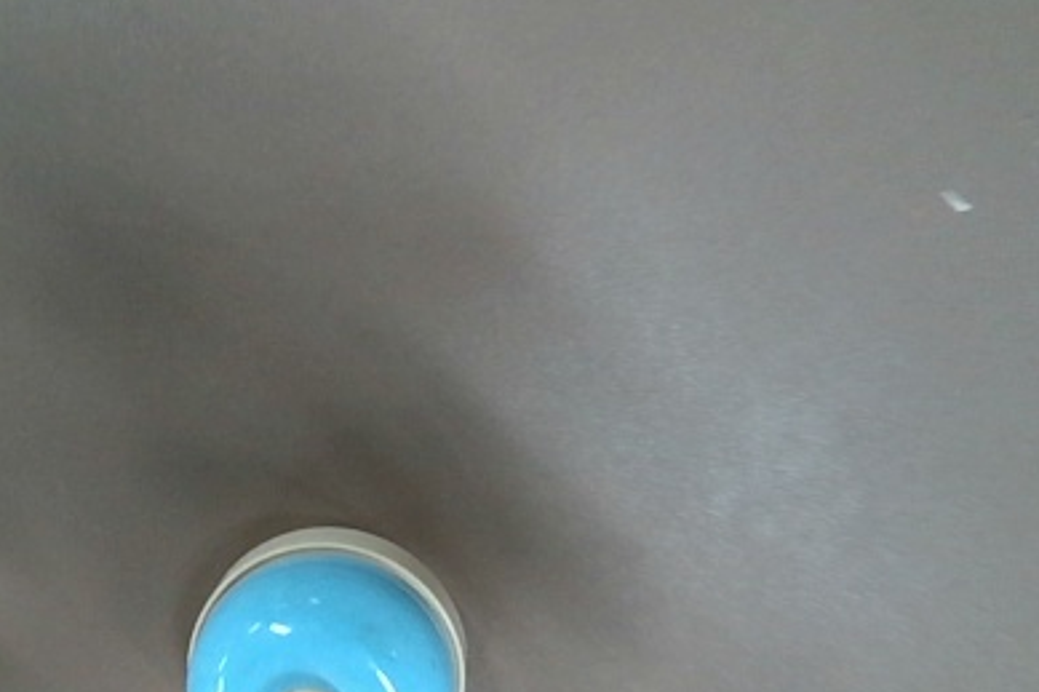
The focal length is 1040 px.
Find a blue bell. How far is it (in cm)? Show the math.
Pixel: (327, 671)
Endpoints: (188, 675), (466, 675)
Apparent size = 466 − 188 = 278 px
True size ≈ 5.9 cm
Depth = focal length × true size / apparent size = 1040 × 5.9 / 278 = 22.1 cm
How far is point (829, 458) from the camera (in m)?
0.231
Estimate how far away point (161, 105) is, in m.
0.225
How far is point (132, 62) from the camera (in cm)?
22.4
